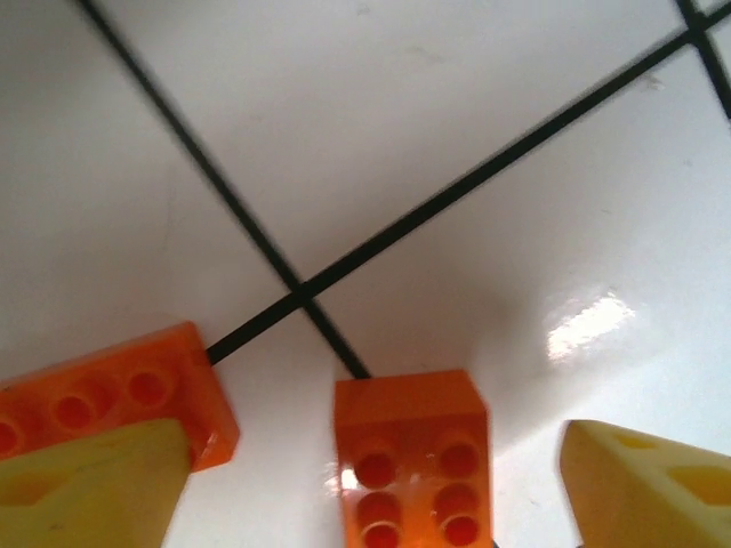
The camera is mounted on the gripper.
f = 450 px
Q: What's the distance from my viewpoint to the spot at x=160, y=472, in m?
A: 0.08 m, roughly.
Q: How far away from the viewer does the spot at x=719, y=412 sit, in m?
A: Maybe 0.11 m.
Q: What distance separates the spot at x=201, y=368 from the spot at x=621, y=277, in m?
A: About 0.10 m.
Q: What's the distance from my viewpoint to the spot at x=290, y=446, in m?
A: About 0.11 m.
Q: Compute the depth of the spot at x=158, y=240 in camera coordinates. (in m)
A: The spot at x=158, y=240 sits about 0.10 m away.
